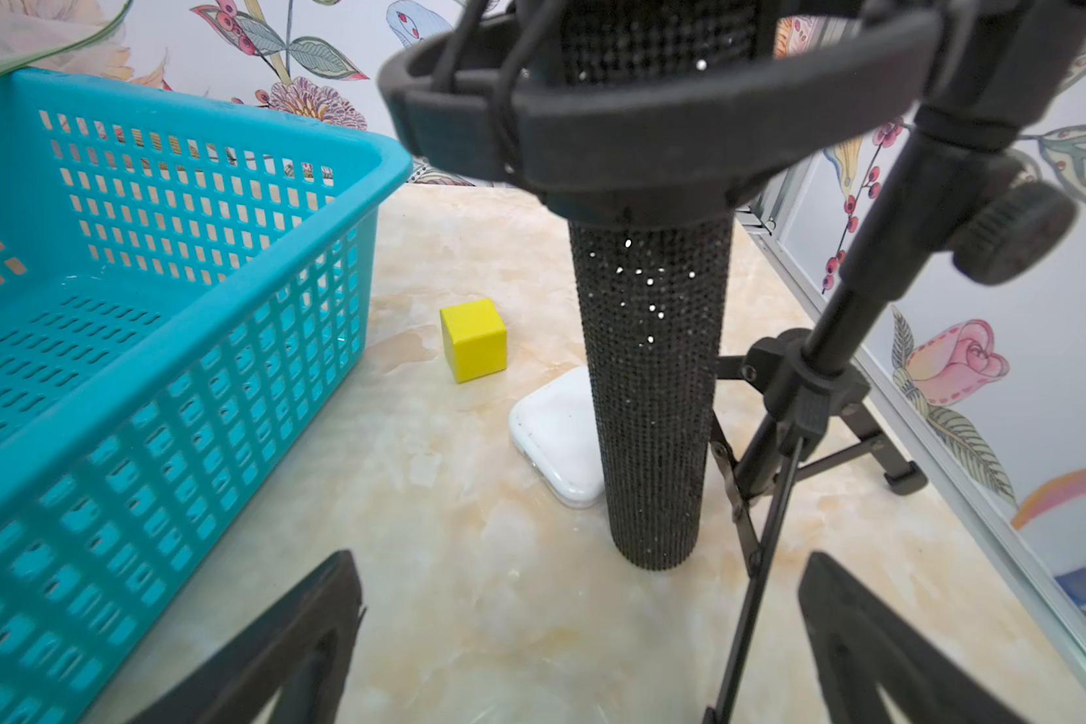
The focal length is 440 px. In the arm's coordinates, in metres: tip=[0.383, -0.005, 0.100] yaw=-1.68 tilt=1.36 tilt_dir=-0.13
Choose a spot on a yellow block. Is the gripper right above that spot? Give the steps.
Yellow block: at (472, 324)
Where the gripper would land: (561, 705)
Error right in the picture: about -0.058 m
Error up in the picture: about 0.144 m
Picture right, in the arm's axes = (cos(yaw), sin(yaw)) = (cos(-1.68), sin(-1.68)) = (-0.109, -0.994)
Picture up, in the arm's axes = (-sin(yaw), cos(yaw)) = (0.994, -0.109)
Move = error right * picture right + error up * picture up = -0.058 * (-0.109, -0.994) + 0.144 * (0.994, -0.109) = (0.149, 0.042) m
Target = tip + move = (0.383, -0.005) + (0.149, 0.042) = (0.532, 0.037) m
Length of the move = sqrt(0.149^2 + 0.042^2) = 0.155 m
Lined up (within 0.02 m)? 0.155 >= 0.02, so no
